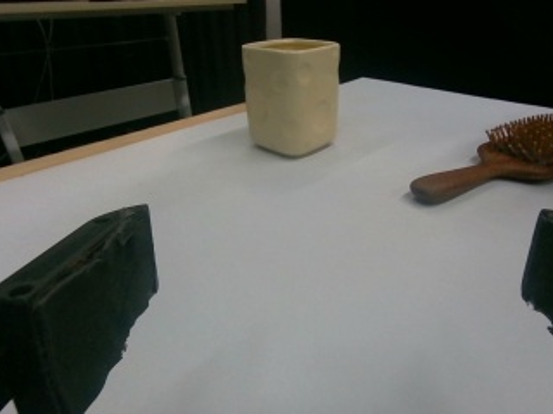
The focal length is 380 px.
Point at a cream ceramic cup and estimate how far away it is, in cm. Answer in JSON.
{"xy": [289, 64], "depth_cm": 35.1}
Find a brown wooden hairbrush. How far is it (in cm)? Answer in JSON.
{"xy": [545, 145], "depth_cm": 36.6}
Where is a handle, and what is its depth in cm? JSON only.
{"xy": [438, 187], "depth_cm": 31.5}
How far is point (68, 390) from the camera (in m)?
0.061
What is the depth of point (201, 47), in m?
2.228
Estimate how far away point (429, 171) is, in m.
0.378
